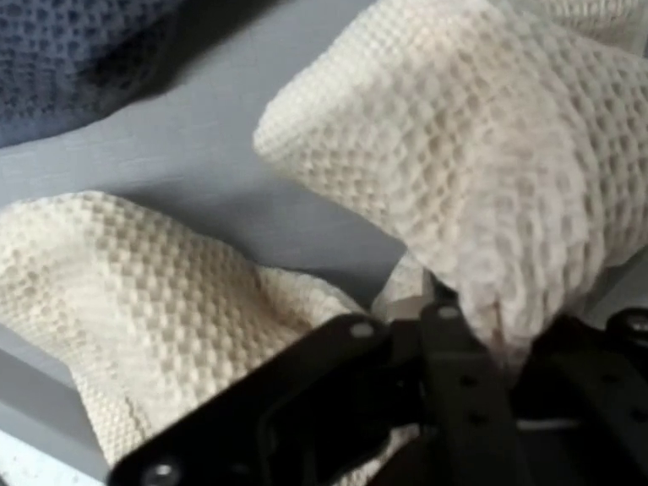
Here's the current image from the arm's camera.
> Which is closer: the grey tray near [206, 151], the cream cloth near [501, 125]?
The cream cloth
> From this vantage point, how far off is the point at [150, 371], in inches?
6.8 in
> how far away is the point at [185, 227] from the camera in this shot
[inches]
7.8 in
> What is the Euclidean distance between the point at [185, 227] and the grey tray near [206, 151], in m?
0.029 m
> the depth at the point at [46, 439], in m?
0.242 m
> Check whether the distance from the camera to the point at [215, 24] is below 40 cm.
Yep
